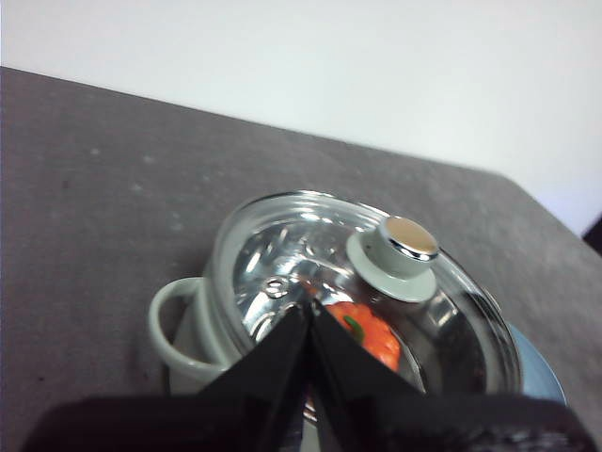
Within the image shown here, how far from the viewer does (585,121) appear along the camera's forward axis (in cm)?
107.1

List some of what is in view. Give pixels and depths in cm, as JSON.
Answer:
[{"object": "orange-red pumpkin", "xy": [372, 334], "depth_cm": 33.1}]

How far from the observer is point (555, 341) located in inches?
24.42

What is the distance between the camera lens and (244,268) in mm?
324

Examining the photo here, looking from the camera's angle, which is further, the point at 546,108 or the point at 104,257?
the point at 546,108

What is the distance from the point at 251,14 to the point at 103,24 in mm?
225

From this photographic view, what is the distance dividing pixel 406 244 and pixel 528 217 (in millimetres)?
828

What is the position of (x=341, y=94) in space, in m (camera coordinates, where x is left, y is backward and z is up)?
(-0.066, -0.838, 0.259)

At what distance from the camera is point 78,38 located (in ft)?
2.11

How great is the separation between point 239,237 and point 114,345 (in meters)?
0.15

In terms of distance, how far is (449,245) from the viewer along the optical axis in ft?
2.37

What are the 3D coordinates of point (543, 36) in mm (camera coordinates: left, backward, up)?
(-483, -880, 391)

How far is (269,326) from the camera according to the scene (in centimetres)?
36.5

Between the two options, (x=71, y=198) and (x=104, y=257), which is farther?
(x=71, y=198)

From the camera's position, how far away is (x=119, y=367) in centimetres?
34.5

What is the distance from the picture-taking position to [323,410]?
9.7cm

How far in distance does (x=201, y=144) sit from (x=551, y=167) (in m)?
0.94

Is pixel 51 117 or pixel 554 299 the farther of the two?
pixel 554 299
